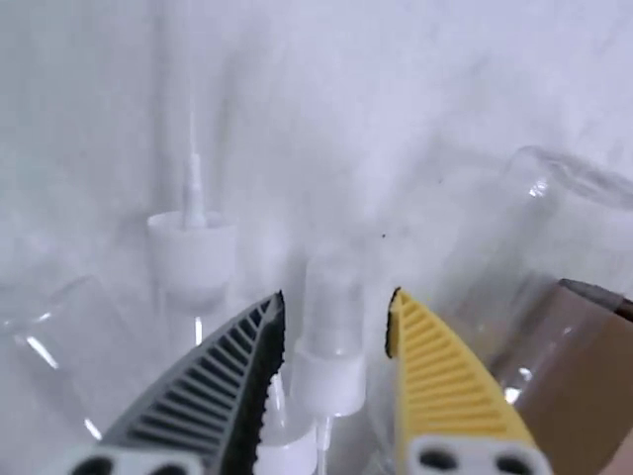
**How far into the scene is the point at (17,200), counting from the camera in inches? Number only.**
5.0

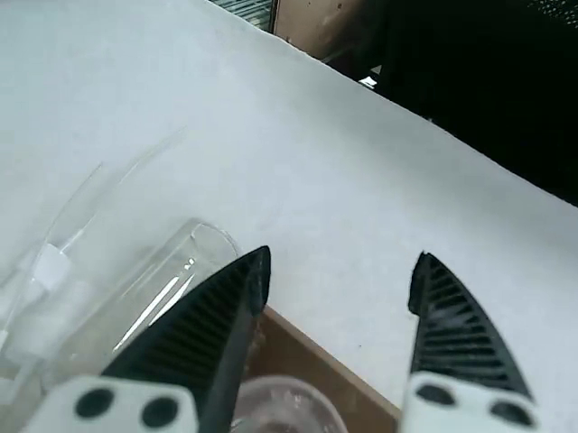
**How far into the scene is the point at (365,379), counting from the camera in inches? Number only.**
8.4

